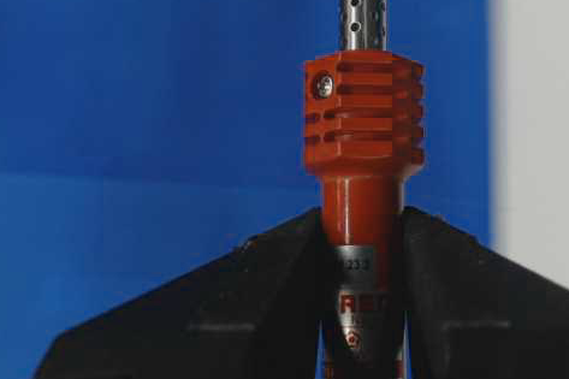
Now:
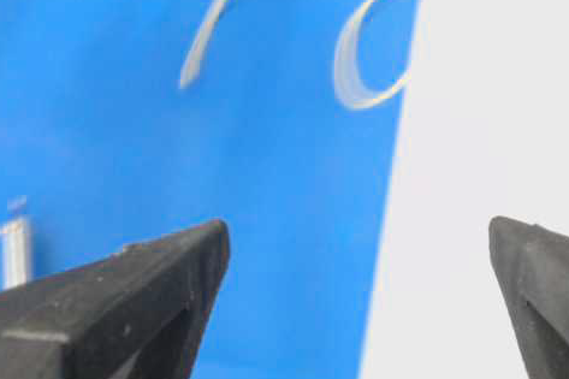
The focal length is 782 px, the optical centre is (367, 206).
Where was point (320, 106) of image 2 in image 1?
out of view
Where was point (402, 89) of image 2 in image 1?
out of view
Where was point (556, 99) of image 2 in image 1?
out of view
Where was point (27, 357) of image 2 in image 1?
on the gripper
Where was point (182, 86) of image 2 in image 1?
out of view
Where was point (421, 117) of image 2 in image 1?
out of view
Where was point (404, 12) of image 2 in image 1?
out of view
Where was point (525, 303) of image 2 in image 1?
on the gripper
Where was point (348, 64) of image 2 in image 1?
out of view
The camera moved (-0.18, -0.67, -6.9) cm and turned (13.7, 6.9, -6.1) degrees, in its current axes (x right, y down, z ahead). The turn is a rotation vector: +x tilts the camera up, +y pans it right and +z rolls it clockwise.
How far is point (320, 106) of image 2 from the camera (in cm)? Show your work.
Same point in image 1: out of view, so can't triangulate
Estimated depth ≈ 45.7 cm
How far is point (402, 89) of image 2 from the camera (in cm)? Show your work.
Same point in image 1: out of view, so can't triangulate
Estimated depth ≈ 46.7 cm
